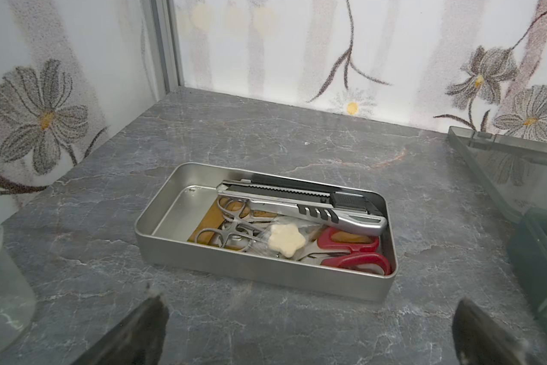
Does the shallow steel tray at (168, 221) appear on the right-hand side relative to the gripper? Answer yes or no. No
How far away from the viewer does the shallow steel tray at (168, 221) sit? ~24.4 cm
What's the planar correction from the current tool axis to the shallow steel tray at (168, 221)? Left by 11.6 cm, then down by 7.5 cm
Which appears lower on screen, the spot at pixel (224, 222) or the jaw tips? The jaw tips
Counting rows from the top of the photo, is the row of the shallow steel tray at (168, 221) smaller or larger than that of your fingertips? Smaller
